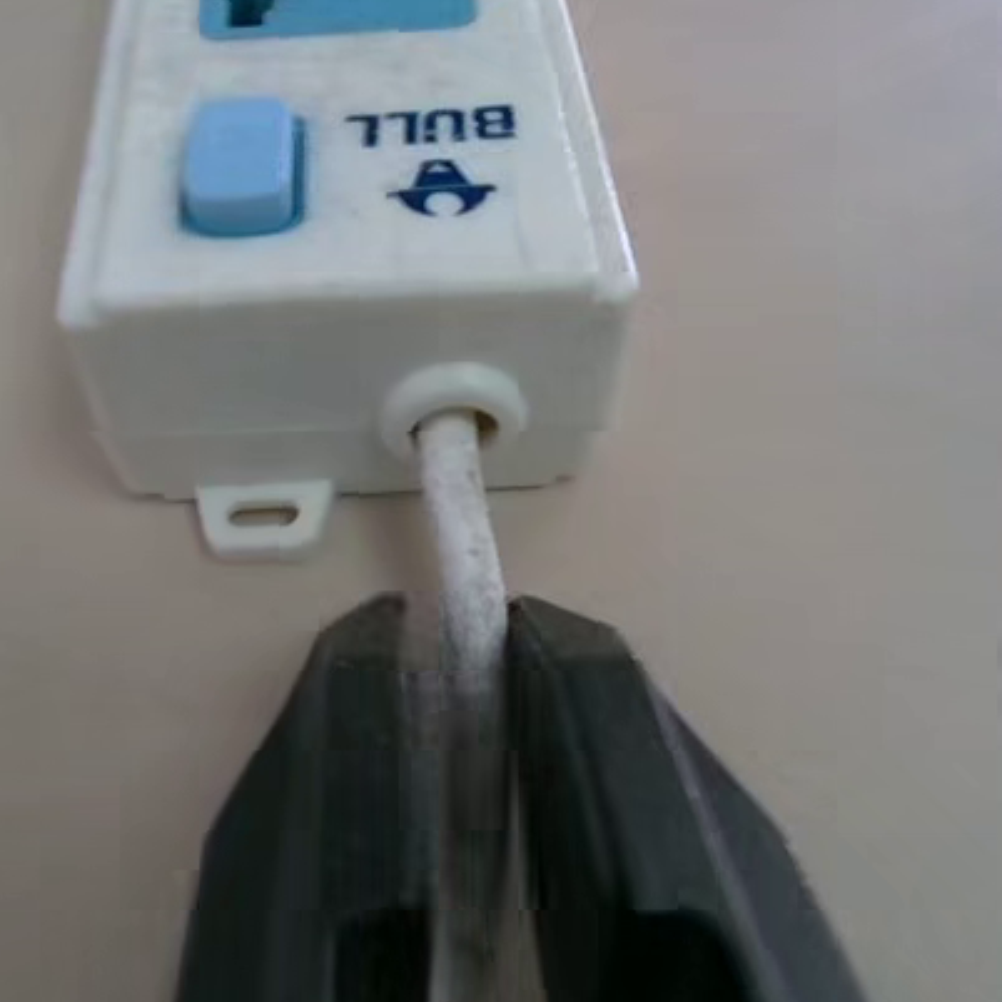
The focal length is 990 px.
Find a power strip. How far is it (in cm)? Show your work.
Position in the image: (350, 228)
Endpoints: (68, 255), (629, 255)
Apparent span = 629 - 68 = 561 px
Actual span ≈ 5.9 cm
Depth = focal length * actual span / apparent span = 990 * 5.9 / 561 = 10.4 cm
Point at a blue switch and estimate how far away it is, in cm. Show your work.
Position in the image: (245, 140)
Endpoints: (183, 167), (300, 167)
Apparent span = 300 - 183 = 117 px
Actual span ≈ 1.2 cm
Depth = focal length * actual span / apparent span = 990 * 1.2 / 117 = 10.2 cm
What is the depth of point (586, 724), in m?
0.071
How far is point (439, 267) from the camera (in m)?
0.100
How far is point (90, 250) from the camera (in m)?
0.105
